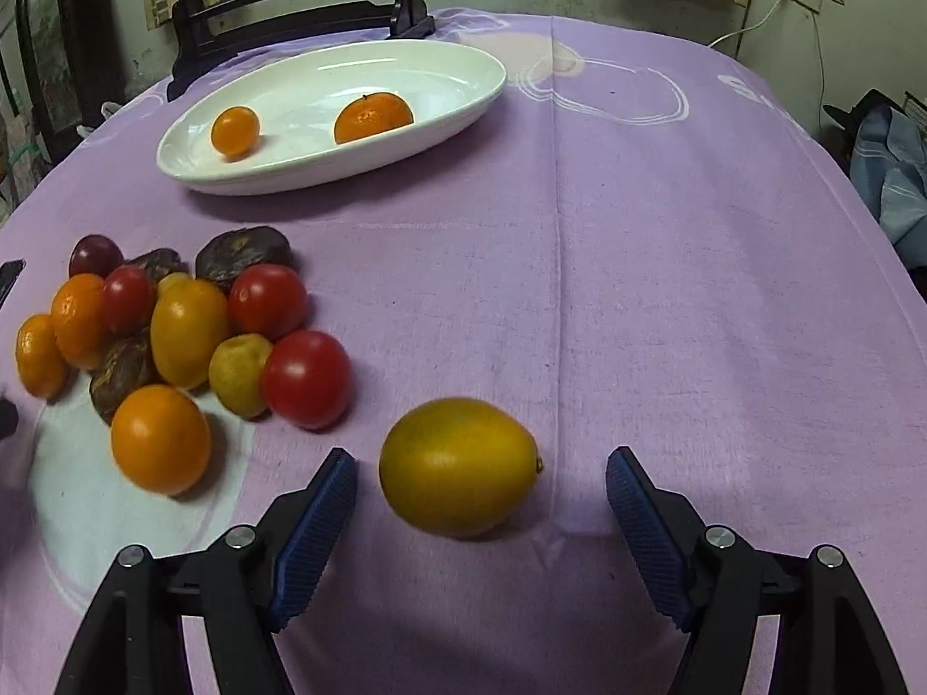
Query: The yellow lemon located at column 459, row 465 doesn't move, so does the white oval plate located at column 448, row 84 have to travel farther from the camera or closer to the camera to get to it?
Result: closer
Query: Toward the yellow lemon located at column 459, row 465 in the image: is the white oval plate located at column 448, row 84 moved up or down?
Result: down
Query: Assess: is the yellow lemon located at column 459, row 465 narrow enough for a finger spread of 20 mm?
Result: no
